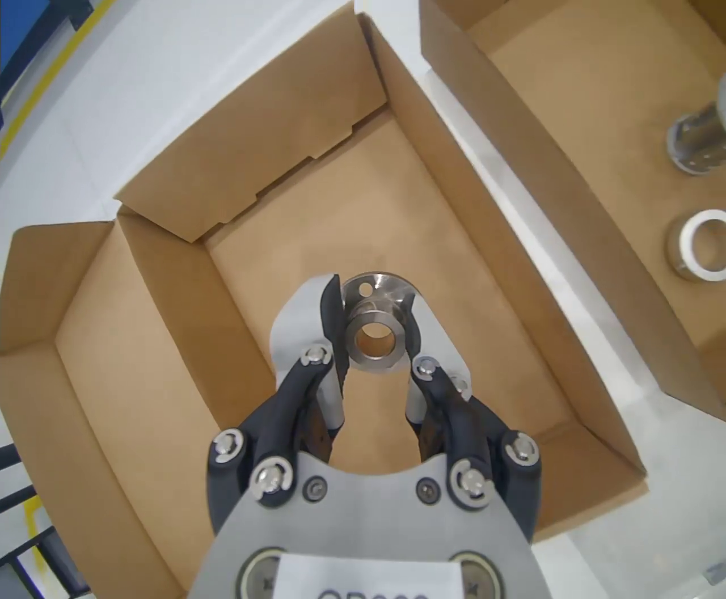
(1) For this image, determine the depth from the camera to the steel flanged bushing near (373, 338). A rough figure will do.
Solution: 5 inches
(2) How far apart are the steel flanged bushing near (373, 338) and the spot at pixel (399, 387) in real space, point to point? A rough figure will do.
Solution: 4 inches
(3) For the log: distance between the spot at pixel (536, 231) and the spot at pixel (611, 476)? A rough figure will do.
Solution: 6 inches
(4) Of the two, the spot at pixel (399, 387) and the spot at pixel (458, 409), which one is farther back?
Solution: The spot at pixel (399, 387)
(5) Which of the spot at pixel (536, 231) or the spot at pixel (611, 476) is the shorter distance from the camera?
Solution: The spot at pixel (611, 476)
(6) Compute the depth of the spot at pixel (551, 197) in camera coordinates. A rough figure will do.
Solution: 7 inches
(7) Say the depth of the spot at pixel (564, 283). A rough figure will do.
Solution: 8 inches
